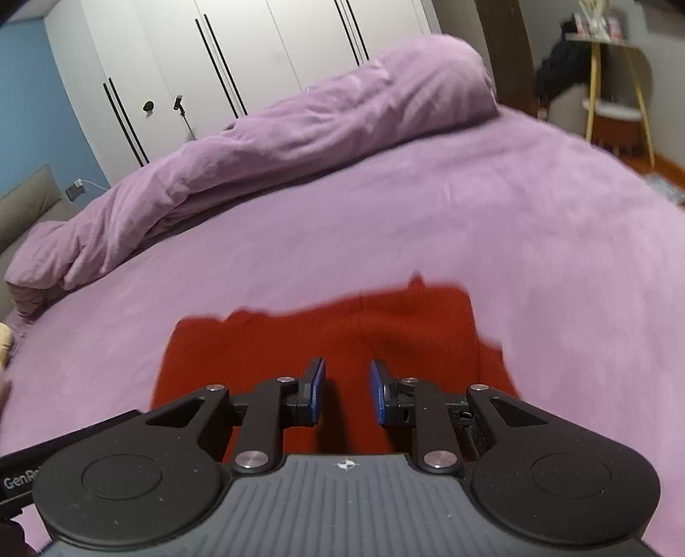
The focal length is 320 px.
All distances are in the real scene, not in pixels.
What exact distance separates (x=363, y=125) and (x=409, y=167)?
16.3 centimetres

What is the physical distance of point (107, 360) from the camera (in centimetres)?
35.5

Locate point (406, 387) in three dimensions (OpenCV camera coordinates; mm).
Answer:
(20, 30, 99)

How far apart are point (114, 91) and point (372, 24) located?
1.709 m

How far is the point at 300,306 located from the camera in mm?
295

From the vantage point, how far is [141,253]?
0.657 metres

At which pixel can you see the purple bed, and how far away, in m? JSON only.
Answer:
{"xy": [513, 222], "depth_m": 0.273}

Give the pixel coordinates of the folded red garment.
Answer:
[334, 338]

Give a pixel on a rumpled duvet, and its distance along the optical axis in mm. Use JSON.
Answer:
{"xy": [299, 129], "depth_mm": 559}

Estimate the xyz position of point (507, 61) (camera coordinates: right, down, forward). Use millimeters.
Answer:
(1414, -2041, 1988)

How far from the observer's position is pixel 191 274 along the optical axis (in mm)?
448

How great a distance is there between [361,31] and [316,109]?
130.5cm

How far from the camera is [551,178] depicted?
1.002ft

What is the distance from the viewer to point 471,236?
28.1 cm

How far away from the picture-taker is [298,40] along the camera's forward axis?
1362 mm

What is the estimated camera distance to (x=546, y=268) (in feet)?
0.715

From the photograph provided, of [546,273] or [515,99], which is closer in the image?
[546,273]

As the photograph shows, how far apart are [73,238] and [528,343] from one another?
41.64 inches
